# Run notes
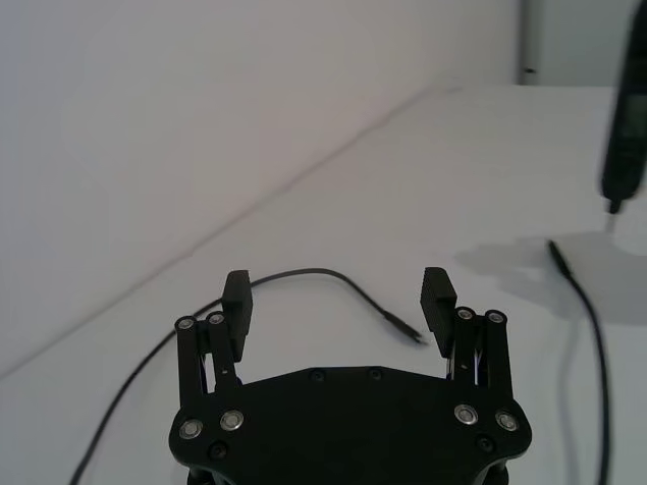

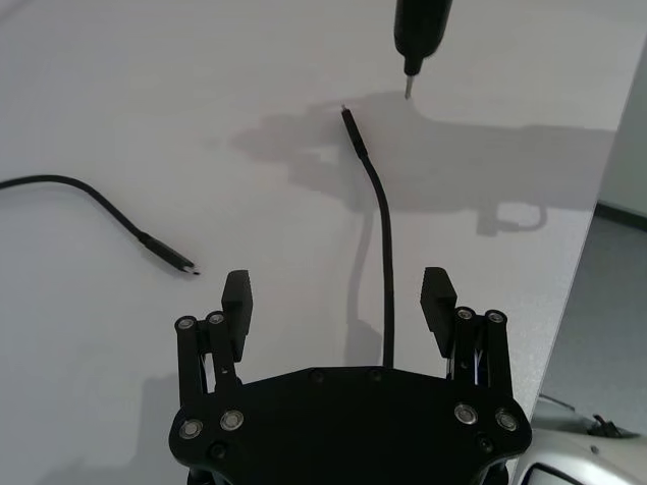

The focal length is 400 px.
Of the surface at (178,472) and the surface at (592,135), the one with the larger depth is the surface at (592,135).
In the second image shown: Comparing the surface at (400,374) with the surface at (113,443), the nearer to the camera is the surface at (400,374).
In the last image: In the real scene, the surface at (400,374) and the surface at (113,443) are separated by 14 cm, point to point.
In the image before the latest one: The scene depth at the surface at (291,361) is 31 cm.
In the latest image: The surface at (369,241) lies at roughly 23 cm from the camera.
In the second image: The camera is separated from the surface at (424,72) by 30 cm.
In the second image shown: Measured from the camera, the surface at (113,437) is 18 cm away.
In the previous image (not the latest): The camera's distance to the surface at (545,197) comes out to 41 cm.
